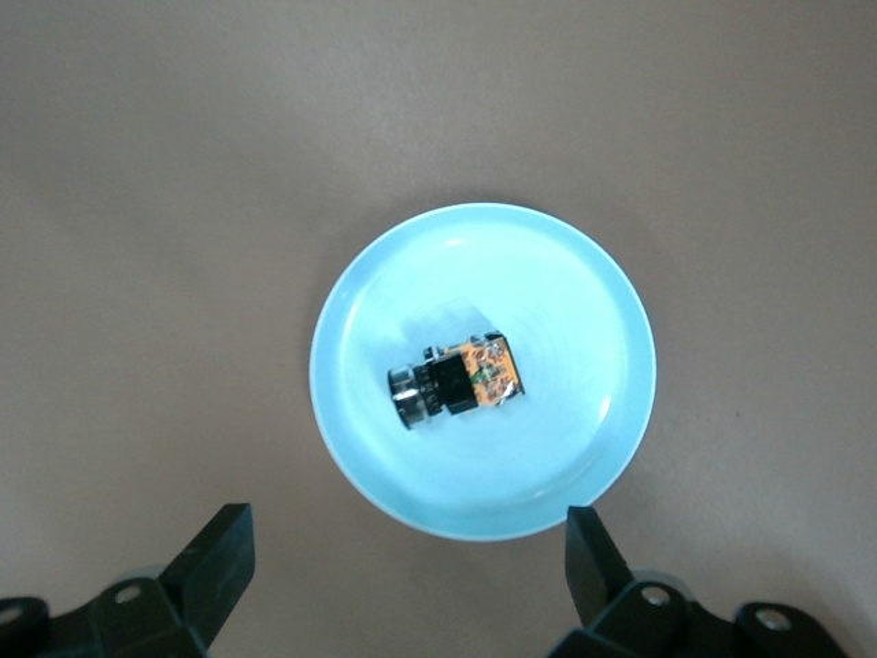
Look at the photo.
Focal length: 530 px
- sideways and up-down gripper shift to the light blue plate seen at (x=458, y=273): Right 1.9 centimeters / up 8.4 centimeters
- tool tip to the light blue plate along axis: 14.0 centimeters
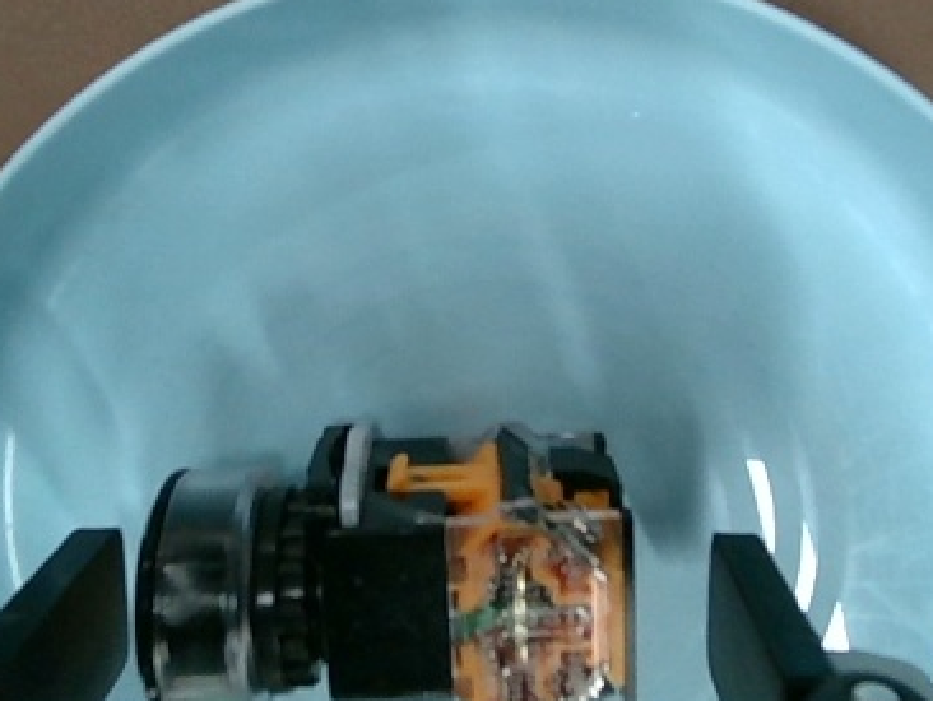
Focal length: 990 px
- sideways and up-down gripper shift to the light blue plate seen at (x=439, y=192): Right 0.4 centimeters / up 6.7 centimeters
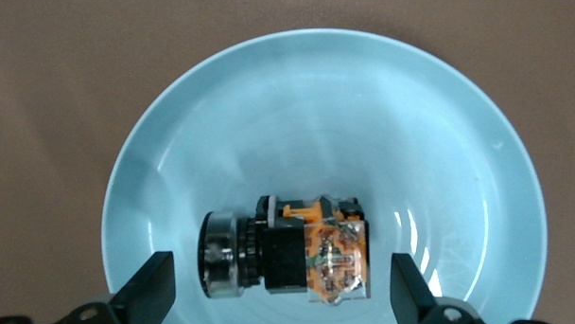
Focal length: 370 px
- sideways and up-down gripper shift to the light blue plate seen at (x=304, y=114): Right 1.0 centimeters / up 7.1 centimeters
